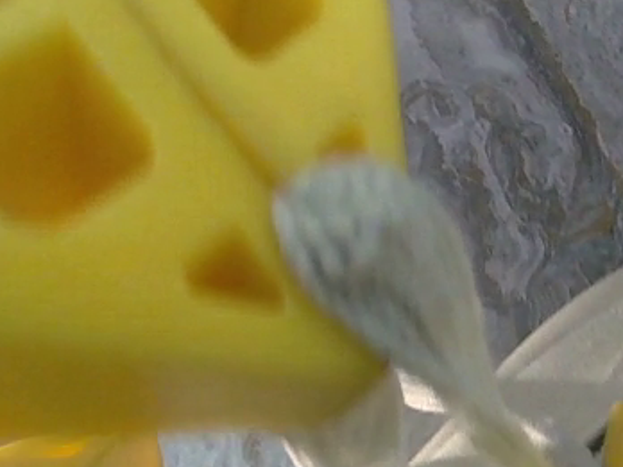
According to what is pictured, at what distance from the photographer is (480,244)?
0.250 meters

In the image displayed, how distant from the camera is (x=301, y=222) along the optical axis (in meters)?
0.049

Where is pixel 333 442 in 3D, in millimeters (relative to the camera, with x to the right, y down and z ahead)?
(2, 19, 65)

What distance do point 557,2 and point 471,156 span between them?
83mm

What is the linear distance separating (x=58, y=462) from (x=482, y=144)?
21.7cm

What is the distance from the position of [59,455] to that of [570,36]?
10.13 inches

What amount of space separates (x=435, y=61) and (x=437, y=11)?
1.12 inches

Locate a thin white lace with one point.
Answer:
[373,265]

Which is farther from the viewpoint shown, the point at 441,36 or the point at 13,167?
the point at 441,36

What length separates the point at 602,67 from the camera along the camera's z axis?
26.4 cm

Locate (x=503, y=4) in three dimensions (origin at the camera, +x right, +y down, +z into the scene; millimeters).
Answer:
(84, -100, 293)

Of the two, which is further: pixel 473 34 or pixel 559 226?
pixel 473 34

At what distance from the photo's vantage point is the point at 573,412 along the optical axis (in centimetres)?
16.9

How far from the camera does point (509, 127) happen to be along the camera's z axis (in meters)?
0.267

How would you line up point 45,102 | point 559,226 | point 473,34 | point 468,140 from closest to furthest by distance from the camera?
point 45,102 < point 559,226 < point 468,140 < point 473,34

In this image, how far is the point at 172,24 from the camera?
0.047m

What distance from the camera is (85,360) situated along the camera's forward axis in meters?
0.044

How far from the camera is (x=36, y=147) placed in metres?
0.049
